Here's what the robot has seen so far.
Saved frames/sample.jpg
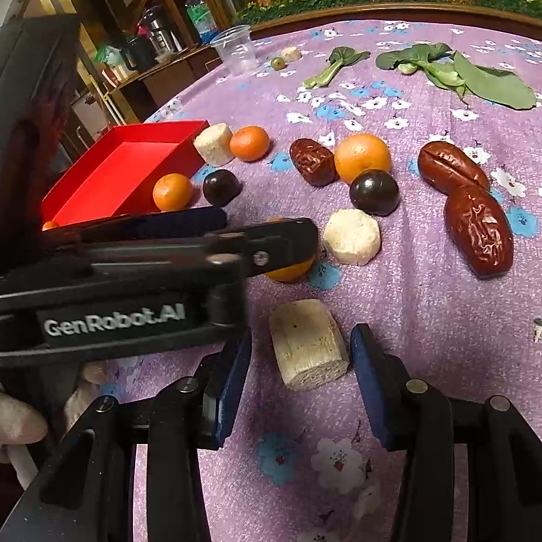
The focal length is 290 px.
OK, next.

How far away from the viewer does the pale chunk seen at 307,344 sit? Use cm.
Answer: 11.0 cm
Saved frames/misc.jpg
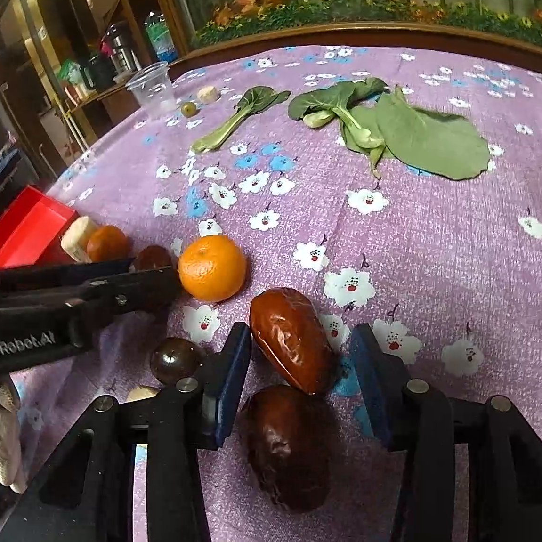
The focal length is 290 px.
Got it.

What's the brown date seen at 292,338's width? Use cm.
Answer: 2.6 cm
